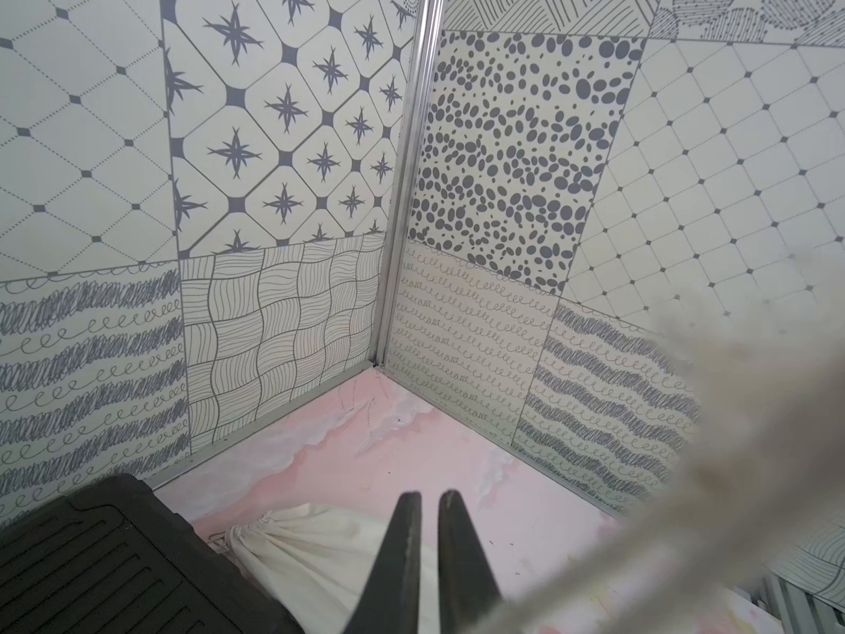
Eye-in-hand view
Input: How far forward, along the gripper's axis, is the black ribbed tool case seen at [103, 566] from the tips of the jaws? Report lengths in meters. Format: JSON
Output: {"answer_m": 0.113}
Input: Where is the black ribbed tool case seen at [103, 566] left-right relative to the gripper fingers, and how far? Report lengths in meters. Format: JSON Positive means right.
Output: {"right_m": -0.270}
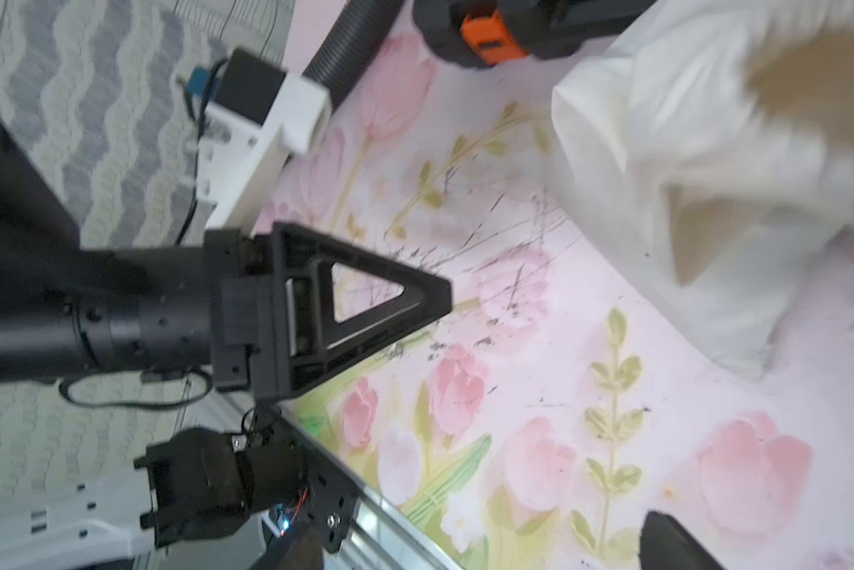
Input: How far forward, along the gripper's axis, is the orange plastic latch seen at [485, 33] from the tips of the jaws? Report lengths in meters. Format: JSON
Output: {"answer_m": 0.313}
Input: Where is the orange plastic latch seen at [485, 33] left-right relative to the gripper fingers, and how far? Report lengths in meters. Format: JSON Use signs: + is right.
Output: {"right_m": 0.003}
